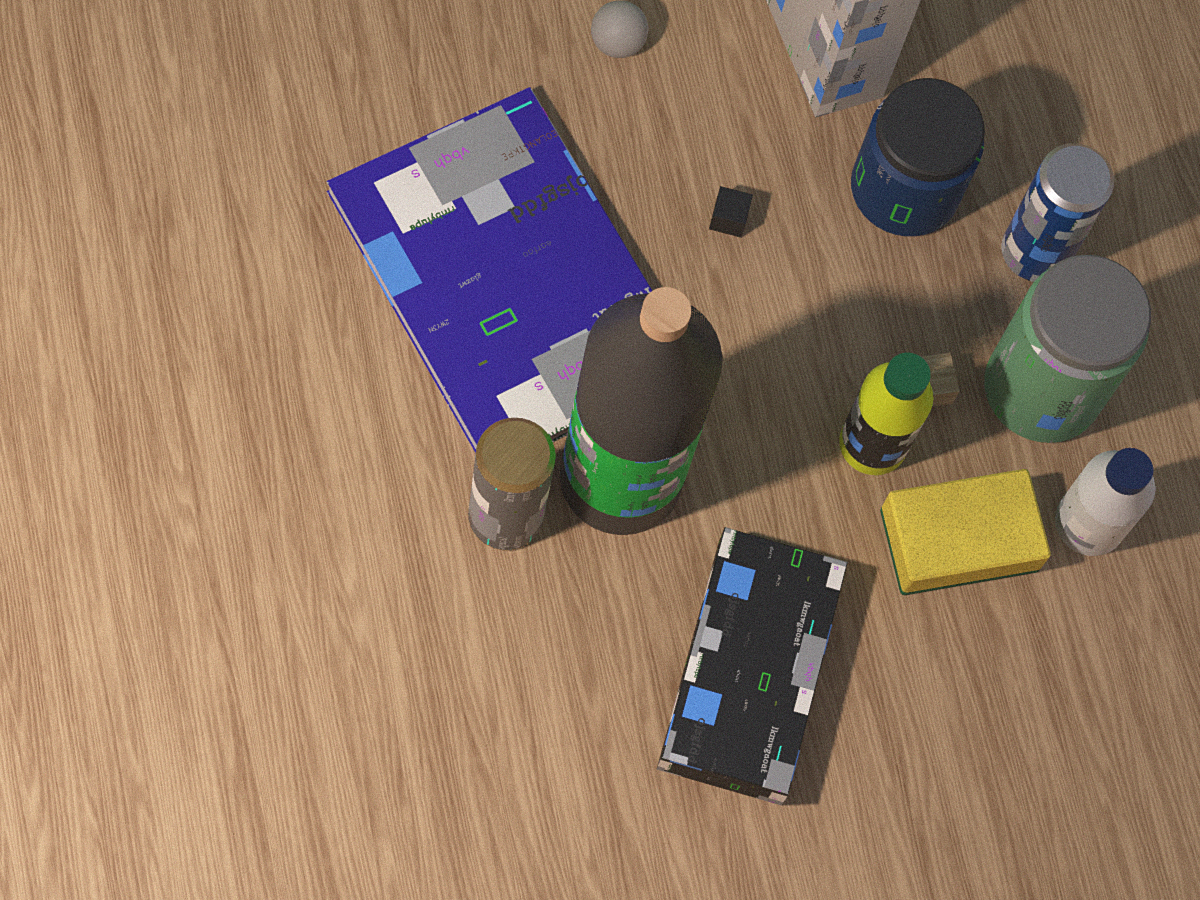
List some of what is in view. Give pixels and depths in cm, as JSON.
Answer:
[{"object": "ball", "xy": [619, 29], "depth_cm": 212.5}]

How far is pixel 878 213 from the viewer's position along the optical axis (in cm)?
210.8

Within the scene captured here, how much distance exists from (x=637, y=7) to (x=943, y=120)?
25.4 cm

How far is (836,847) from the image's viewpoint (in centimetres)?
197.3

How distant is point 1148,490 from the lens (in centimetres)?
198.0

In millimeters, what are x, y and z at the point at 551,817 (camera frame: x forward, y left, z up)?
(1963, 33, -251)

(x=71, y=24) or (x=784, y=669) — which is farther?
(x=71, y=24)

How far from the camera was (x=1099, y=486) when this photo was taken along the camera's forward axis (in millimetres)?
1977

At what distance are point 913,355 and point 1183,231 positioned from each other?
12.54 inches

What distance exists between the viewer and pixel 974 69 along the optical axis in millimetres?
2184

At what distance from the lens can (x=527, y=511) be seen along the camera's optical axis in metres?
1.946

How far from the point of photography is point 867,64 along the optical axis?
209.9cm

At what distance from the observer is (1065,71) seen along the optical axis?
2190 mm

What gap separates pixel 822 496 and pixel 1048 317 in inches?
8.57

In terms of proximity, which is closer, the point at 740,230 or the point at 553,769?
the point at 553,769

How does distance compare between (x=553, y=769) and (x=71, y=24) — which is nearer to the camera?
(x=553, y=769)

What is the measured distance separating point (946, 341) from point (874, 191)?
0.402ft

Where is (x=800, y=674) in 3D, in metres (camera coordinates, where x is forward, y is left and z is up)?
(1.974, -0.138, -0.154)
